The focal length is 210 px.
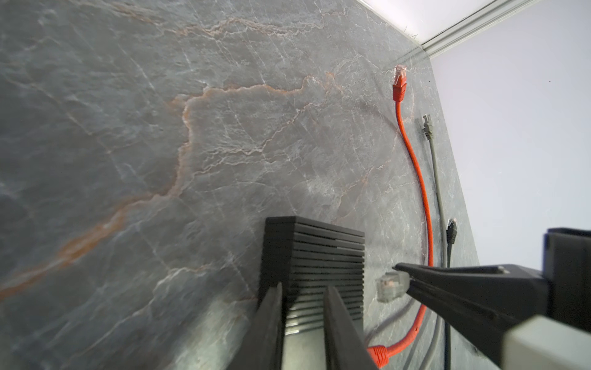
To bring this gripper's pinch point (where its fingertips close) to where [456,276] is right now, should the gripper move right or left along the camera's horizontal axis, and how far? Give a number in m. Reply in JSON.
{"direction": "right", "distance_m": 0.098}

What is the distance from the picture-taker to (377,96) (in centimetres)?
26.6

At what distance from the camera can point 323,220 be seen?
162mm

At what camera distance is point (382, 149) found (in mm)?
252

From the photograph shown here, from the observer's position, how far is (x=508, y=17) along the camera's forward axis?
1.536 feet

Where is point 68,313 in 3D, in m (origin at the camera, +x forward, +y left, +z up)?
(0.069, 0.077, -0.041)

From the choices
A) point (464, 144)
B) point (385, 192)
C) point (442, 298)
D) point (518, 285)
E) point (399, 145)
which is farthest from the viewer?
point (464, 144)

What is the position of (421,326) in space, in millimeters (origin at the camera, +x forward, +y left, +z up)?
(248, -145, -160)

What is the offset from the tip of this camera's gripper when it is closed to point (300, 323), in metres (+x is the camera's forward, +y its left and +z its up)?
(0.000, -0.001, -0.009)

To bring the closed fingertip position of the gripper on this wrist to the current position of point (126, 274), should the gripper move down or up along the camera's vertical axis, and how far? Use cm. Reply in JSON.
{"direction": "up", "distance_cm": 1.8}

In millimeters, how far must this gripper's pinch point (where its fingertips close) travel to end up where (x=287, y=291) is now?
6

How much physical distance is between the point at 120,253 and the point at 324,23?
0.234m

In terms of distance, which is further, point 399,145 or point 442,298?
point 399,145

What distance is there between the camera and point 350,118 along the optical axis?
21.2cm

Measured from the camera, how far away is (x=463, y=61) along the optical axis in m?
0.535

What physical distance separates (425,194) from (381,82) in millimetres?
168

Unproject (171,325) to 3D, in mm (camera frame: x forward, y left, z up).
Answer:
(87, 54, -56)

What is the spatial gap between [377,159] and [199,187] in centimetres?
19.6

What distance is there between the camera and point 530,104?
1.564 feet

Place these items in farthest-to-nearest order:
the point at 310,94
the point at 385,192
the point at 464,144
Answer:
1. the point at 464,144
2. the point at 385,192
3. the point at 310,94

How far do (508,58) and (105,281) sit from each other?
2.480 ft

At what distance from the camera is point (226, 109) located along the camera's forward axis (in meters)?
0.121

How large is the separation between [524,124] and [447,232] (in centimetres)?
37.1

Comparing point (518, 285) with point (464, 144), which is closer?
point (518, 285)

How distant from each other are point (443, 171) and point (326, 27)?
37.9 cm

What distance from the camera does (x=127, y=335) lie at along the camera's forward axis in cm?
7.8

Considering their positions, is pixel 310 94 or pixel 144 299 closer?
pixel 144 299
